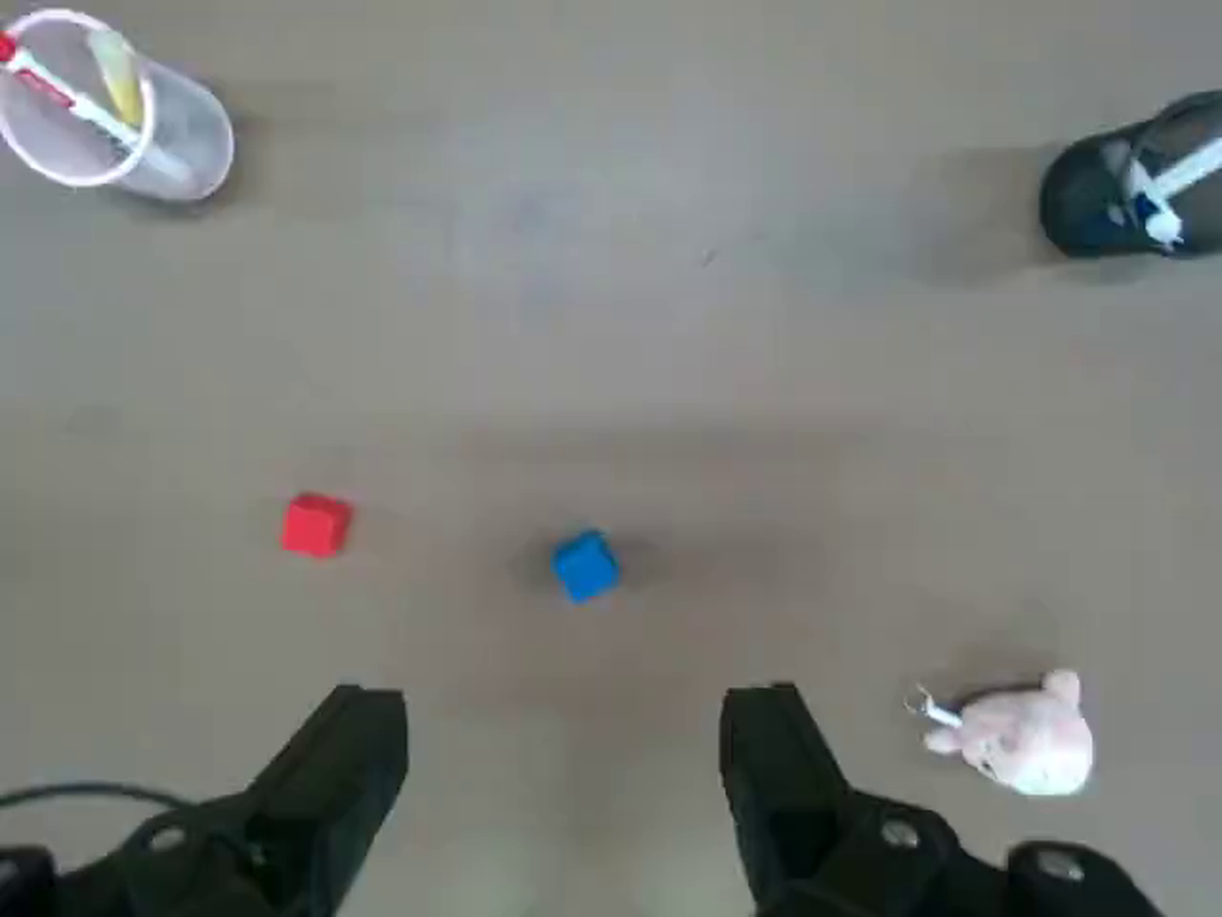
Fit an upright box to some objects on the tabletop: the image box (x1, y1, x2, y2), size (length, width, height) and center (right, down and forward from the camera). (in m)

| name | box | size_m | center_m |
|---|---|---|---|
| red cube | [283, 493, 353, 558] | [0.037, 0.036, 0.044] | [-0.212, 0.047, 0.542] |
| blue cube | [552, 531, 621, 604] | [0.042, 0.040, 0.038] | [-0.017, 0.076, 0.550] |
| pink plush keychain | [905, 671, 1094, 797] | [0.129, 0.074, 0.051] | [0.312, 0.219, 0.571] |

